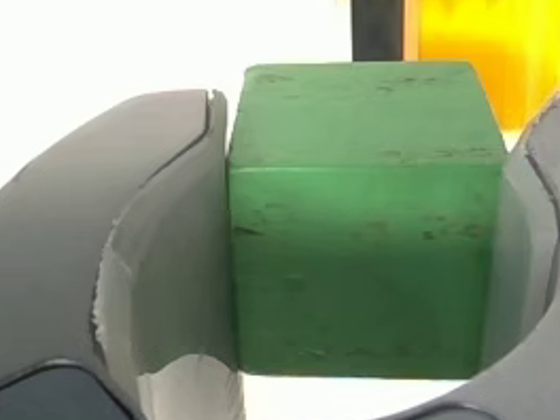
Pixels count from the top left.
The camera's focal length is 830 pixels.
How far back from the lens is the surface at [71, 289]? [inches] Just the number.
3.2
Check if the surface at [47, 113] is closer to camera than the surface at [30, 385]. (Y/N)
N
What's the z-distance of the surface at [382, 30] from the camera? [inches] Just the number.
11.4
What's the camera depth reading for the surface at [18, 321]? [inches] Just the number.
3.1
